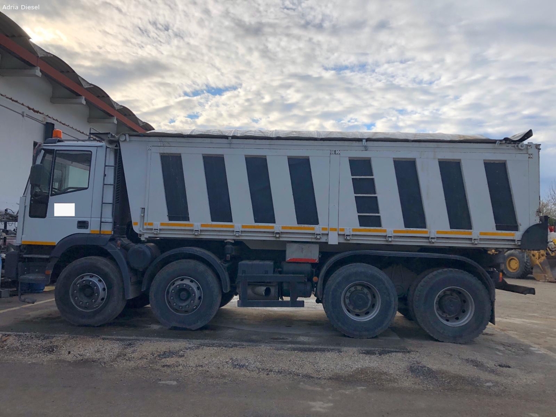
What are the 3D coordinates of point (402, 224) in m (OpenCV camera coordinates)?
(2.08, 0.27, 6.50)

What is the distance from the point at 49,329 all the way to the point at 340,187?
5505 millimetres

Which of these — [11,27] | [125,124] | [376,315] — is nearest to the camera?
[376,315]

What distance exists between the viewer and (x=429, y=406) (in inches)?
161

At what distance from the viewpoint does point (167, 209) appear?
6.74m

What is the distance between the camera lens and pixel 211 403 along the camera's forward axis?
4016 millimetres

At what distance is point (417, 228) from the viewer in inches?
255

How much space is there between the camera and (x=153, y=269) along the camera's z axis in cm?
677

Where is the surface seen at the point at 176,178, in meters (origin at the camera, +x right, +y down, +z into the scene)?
(-1.75, -0.52, 6.75)

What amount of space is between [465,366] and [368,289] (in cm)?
178

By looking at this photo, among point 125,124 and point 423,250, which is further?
point 125,124

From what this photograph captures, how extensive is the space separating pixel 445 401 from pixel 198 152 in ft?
16.7

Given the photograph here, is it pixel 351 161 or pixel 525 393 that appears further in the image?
pixel 351 161

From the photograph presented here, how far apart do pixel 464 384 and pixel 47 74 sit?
13.9m

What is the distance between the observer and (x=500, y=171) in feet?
21.1

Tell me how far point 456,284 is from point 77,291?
20.8 ft

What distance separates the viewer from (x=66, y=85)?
43.5 ft

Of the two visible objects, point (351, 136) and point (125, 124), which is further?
point (125, 124)

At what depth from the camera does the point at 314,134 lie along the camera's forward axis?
6.89 m

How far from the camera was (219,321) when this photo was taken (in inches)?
301

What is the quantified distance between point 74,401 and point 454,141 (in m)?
6.39

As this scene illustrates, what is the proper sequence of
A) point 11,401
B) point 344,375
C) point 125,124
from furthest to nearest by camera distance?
1. point 125,124
2. point 344,375
3. point 11,401

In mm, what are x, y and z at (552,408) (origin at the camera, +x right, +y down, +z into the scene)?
(2898, 2119, 4129)
